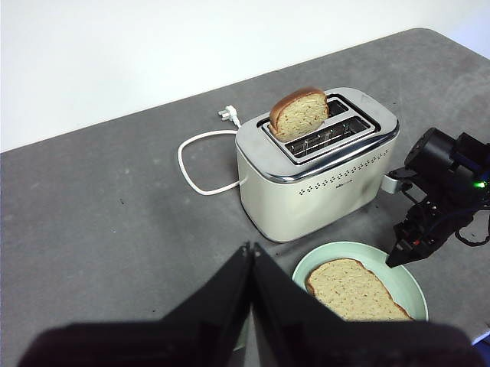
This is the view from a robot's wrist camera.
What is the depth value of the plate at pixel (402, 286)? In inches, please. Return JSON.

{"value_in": 21.1}

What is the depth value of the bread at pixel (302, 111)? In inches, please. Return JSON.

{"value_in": 21.2}

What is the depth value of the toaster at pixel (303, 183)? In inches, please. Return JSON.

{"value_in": 19.2}

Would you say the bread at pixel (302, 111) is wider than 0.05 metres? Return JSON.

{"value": true}

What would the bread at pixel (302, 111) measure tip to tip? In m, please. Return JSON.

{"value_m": 0.098}

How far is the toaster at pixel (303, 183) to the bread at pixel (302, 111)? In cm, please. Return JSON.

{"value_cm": 12.3}

